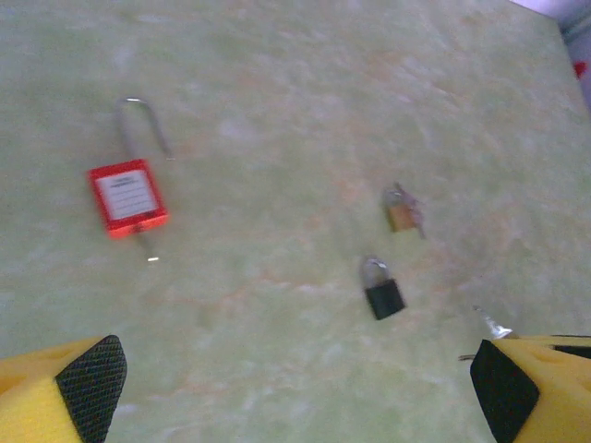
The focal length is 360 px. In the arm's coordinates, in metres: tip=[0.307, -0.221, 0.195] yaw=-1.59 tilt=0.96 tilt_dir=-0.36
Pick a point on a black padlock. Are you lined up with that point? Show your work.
Black padlock: at (384, 297)
Where the gripper would land if lowered vertically: (187, 348)
Error right in the image ~ 0.158 m
Error up in the image ~ 0.046 m
Image right, in the arm's axes = (cos(yaw), sin(yaw)) = (cos(-1.59), sin(-1.59)) = (-0.019, -1.000)
Image up, in the arm's axes = (-sin(yaw), cos(yaw)) = (1.000, -0.019)
Move = error right * image right + error up * image up = 0.158 * (-0.019, -1.000) + 0.046 * (1.000, -0.019) = (0.043, -0.159) m
Target = tip + move = (0.307, -0.221) + (0.043, -0.159) = (0.350, -0.380) m
Distance to move = sqrt(0.043**2 + (-0.159)**2) = 0.165 m
Lined up (within 0.02 m)? 0.165 >= 0.02, so no
